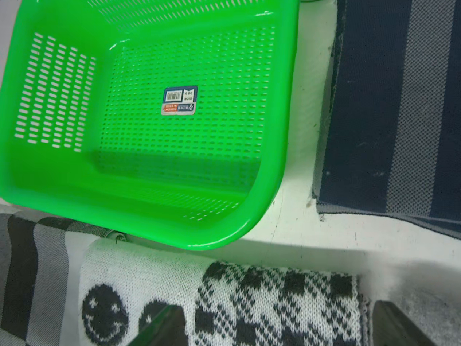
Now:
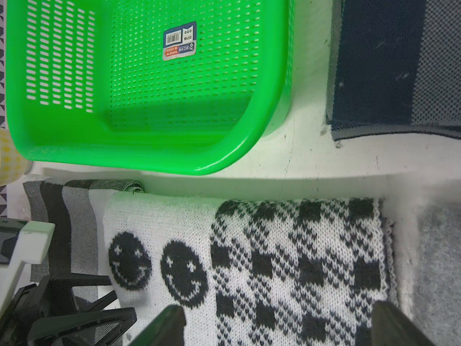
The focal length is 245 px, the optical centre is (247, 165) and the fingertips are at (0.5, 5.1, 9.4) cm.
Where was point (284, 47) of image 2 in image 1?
[285, 141]
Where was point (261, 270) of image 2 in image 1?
[244, 339]
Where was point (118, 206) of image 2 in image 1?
[99, 256]
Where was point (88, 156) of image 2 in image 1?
[74, 211]
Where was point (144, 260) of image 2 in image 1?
[120, 316]
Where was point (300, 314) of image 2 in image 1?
out of view
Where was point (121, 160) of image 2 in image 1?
[111, 222]
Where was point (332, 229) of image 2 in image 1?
[315, 304]
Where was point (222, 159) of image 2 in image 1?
[219, 241]
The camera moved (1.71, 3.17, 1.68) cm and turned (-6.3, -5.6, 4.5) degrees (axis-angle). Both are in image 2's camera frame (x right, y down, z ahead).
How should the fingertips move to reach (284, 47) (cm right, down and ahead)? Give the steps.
Match in image 1: (285, 141)
Lens distortion: small, but non-square pixels can throw off triangulation
Depth by eye: about 13.2 cm
Right of the camera: about 2.0 cm
Down from the camera: about -5.9 cm
From the fingertips = (right, down, depth) - fingertips = (2.0, -5.9, 13.2) - (0.5, 5.1, 9.4) = (1.5, -11.0, 3.8) cm
Between the fingers? no
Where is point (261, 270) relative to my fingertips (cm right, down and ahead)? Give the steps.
Match in image 1: (244, 339)
Lens distortion: small, but non-square pixels can throw off triangulation
Depth by eye: about 20.8 cm
Right of the camera: about 1.1 cm
Down from the camera: about 8.3 cm
From the fingertips = (right, down, depth) - fingertips = (1.1, 8.3, 20.8) - (0.5, 5.1, 9.4) = (0.6, 3.2, 11.4) cm
Between the fingers? no
